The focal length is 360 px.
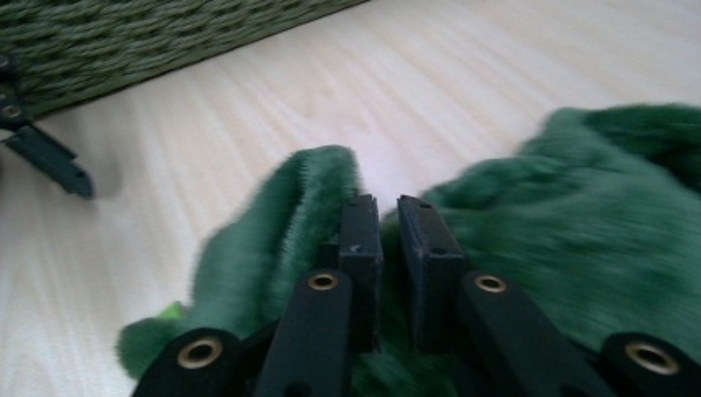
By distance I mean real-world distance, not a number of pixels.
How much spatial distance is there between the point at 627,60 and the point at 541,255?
8.64 inches

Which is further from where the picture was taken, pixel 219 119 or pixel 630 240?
pixel 219 119

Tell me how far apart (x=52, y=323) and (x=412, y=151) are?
0.190 metres

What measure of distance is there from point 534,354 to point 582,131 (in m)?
0.130

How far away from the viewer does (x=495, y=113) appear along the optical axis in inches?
8.48

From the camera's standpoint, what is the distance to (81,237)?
0.591 ft

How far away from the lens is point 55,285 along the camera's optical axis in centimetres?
16.7

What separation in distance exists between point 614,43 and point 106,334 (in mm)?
347

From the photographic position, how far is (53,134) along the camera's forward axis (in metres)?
0.221

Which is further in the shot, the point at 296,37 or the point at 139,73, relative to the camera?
the point at 296,37

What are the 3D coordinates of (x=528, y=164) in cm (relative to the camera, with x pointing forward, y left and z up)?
(14.6, -7.3, 1.4)

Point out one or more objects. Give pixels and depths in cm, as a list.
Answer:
- green cloth (577,240): 9.9 cm

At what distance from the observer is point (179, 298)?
160 millimetres

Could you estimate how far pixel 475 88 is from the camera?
0.229 m

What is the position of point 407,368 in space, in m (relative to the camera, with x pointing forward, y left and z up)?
(0.089, -0.014, -0.042)

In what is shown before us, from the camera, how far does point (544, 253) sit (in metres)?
0.101

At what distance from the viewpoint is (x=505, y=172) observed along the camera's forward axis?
147 millimetres
